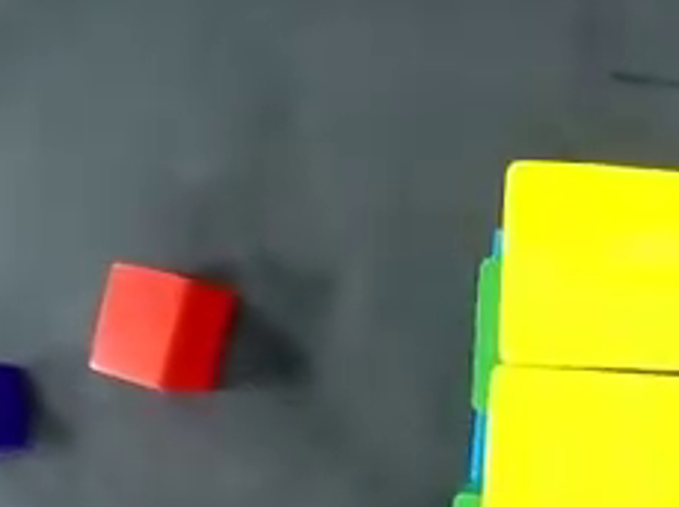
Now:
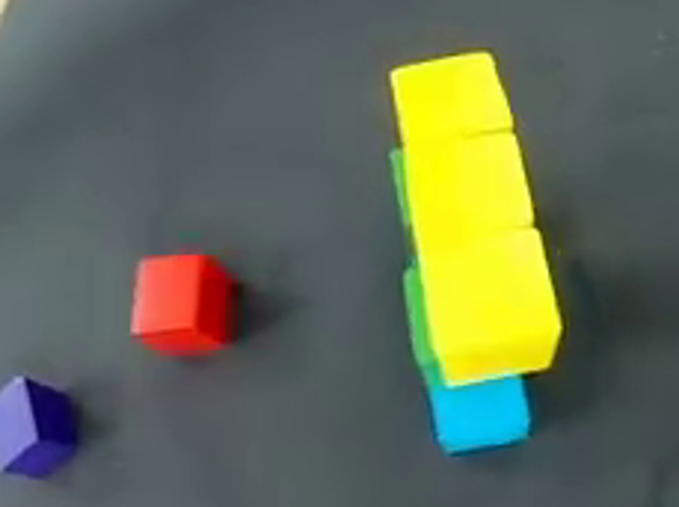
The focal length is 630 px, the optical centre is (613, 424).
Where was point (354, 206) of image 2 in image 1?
[416, 240]
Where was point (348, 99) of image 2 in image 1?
[450, 64]
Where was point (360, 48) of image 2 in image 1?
out of view
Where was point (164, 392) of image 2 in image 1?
[134, 420]
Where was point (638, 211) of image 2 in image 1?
out of view
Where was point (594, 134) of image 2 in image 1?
out of view
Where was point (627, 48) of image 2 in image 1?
out of view
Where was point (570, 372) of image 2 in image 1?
out of view
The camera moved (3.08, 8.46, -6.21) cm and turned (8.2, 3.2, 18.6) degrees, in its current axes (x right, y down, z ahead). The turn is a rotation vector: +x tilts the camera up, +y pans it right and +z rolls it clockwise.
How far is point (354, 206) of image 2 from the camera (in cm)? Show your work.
Match in image 1: (416, 240)
Lens distortion: too large to triangulate
Depth by eye ~ 23.6 cm
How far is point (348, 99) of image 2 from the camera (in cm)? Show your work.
Match in image 1: (450, 64)
Lens distortion: too large to triangulate
Depth by eye ~ 24.4 cm
